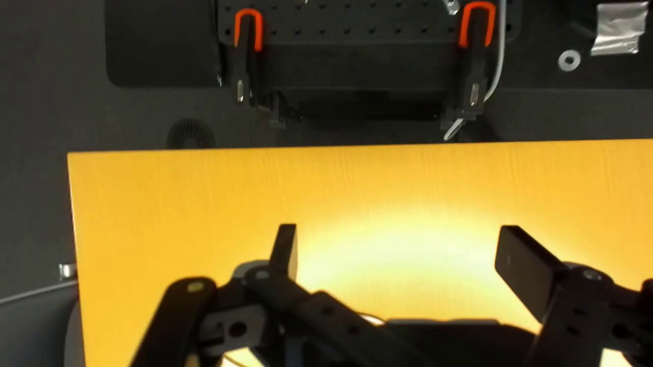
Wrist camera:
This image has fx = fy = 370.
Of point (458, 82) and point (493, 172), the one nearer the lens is point (458, 82).
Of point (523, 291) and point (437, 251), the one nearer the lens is point (523, 291).
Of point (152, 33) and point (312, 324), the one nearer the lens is point (312, 324).
